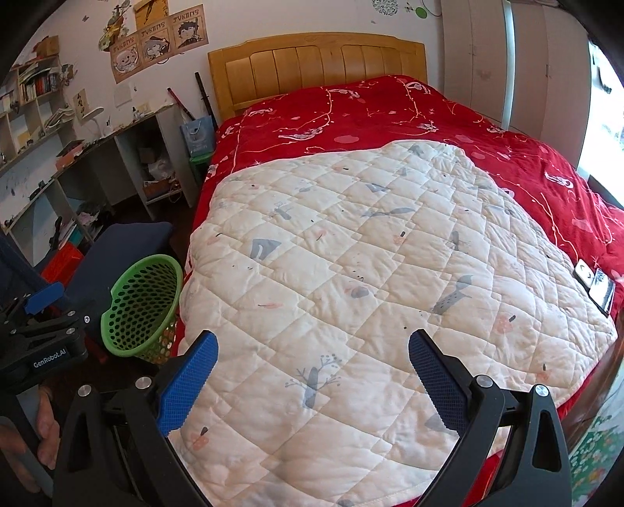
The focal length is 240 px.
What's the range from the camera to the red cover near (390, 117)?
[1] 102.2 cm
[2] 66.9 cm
1
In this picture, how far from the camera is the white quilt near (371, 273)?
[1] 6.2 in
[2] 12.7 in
2
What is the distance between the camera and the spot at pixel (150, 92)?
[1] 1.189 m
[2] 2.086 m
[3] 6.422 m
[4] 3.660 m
1
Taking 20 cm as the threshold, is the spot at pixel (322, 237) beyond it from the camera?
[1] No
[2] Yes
2
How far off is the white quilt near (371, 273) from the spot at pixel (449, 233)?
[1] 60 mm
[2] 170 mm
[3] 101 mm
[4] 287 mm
2
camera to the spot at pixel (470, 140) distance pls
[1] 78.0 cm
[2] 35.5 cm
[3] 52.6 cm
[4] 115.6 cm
1
